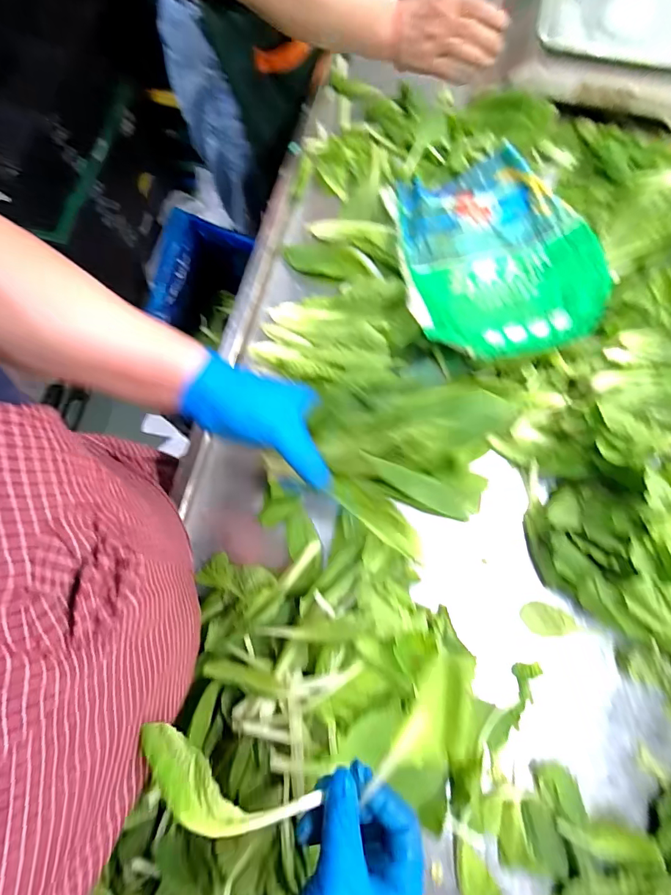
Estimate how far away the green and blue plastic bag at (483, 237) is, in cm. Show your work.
Edge pixels: (501, 144), (577, 339)
True size ≈ 26.9 cm
Apparent size = √((577 - 501)² + (339 - 144)²) = 209 px
Focal length ≈ 420 px
Distance from the camera = focal length · true size / apparent size = 420 · 26.9 / 209 = 54.1 cm
